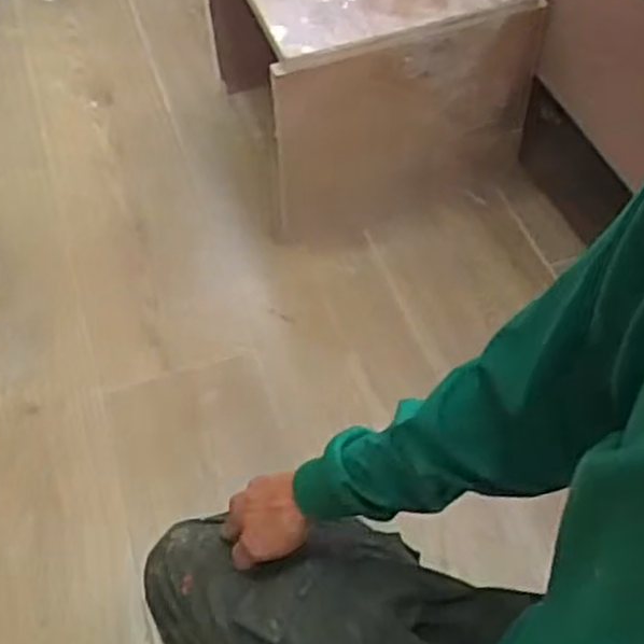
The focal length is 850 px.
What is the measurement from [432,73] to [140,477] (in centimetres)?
59.5

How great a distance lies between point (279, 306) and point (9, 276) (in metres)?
0.381

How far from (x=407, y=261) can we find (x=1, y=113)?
2.354 feet

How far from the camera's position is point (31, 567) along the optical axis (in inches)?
36.75

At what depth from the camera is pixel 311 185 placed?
1.102m

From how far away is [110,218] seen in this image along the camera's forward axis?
3.980ft

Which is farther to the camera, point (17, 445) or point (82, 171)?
point (82, 171)

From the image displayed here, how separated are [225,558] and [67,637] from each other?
0.251 meters

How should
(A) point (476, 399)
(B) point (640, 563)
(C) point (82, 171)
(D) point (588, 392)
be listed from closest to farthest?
(B) point (640, 563), (D) point (588, 392), (A) point (476, 399), (C) point (82, 171)

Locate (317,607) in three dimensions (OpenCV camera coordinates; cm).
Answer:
(-0.5, 21.3, 64.7)

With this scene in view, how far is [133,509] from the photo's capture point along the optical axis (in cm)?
98.2

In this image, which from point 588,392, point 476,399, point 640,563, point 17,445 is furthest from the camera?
point 17,445

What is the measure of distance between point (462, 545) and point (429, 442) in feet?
1.349

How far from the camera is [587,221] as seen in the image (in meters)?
1.347

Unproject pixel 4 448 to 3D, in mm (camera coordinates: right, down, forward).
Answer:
(-382, 153, 1001)

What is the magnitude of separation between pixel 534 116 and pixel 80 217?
67.0 centimetres

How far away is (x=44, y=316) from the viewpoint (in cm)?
110.3

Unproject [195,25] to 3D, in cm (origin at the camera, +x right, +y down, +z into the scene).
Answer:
(-22.4, -52.6, 146.3)

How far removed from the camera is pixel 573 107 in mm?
1085

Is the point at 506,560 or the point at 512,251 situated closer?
the point at 506,560

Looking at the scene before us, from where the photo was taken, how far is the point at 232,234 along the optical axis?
3.902ft

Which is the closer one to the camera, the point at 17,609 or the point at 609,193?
the point at 17,609

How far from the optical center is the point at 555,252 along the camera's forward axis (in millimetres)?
1163
